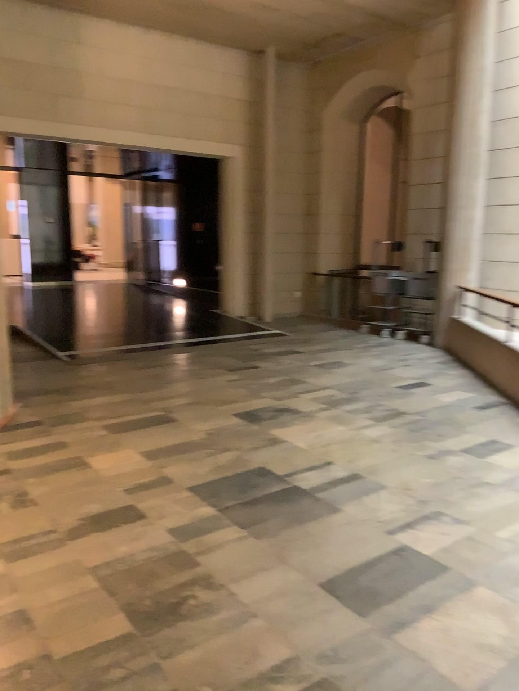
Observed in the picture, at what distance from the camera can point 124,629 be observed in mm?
2270

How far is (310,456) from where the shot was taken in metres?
4.07

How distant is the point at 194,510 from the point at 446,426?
2.38m

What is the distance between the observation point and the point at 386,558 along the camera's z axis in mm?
2764

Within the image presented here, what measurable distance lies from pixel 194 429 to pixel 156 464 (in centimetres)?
74

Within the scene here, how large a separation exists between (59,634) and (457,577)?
171 centimetres

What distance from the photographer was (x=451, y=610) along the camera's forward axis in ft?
7.84

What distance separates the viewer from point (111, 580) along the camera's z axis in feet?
8.47

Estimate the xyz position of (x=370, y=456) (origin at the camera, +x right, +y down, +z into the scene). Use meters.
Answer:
(0.77, 0.80, 4.07)

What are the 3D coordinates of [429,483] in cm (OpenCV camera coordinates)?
(106, 88, 363)

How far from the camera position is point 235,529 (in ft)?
9.99

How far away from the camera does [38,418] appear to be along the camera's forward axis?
474 centimetres

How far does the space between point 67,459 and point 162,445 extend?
67 cm

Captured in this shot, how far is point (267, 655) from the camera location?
2.12m

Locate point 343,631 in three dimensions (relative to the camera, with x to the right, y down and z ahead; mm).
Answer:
(323, 1127, 2254)

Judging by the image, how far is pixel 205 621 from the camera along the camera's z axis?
2.31 metres

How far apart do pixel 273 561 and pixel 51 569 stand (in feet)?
3.37
